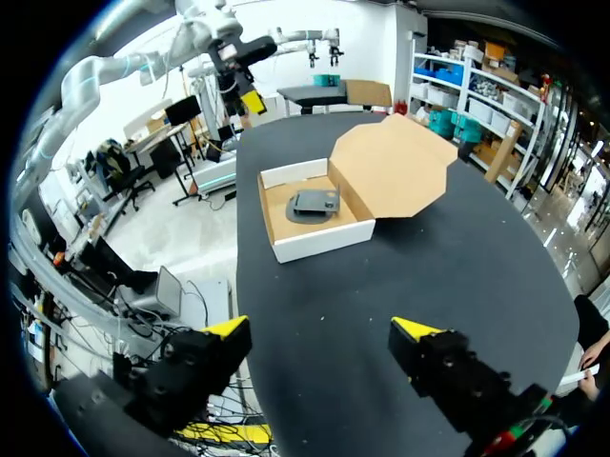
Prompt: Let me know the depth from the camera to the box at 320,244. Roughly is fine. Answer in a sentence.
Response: The distance from the camera to the box at 320,244 is 27 cm.

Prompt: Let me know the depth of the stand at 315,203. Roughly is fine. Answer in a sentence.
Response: The distance from the camera to the stand at 315,203 is 33 cm.

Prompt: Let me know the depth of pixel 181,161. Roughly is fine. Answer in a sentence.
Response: The distance from the camera to pixel 181,161 is 222 cm.

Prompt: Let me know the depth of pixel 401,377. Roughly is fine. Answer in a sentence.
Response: The distance from the camera to pixel 401,377 is 18 cm.

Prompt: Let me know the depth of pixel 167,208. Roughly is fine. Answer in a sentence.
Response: The distance from the camera to pixel 167,208 is 169 cm.

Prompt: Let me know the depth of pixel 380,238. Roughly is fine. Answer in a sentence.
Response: The distance from the camera to pixel 380,238 is 30 cm.

